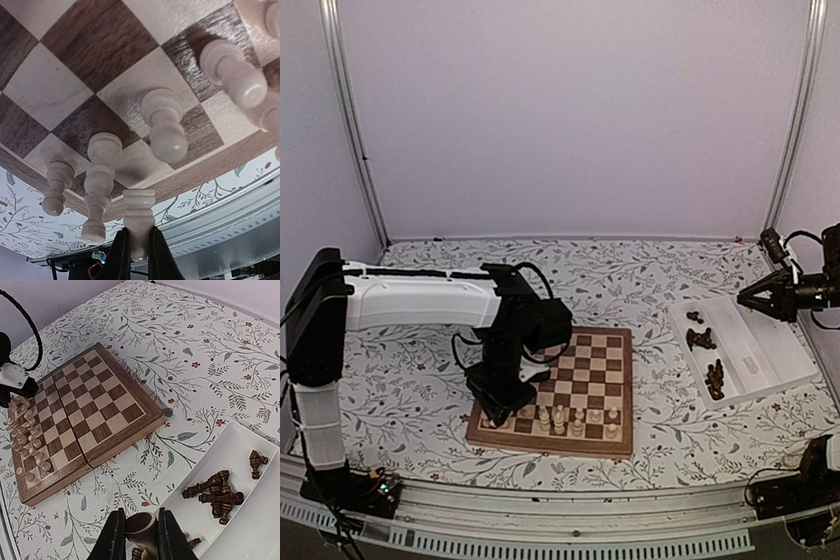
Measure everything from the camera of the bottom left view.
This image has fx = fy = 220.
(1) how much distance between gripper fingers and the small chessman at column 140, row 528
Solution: roughly 11 mm
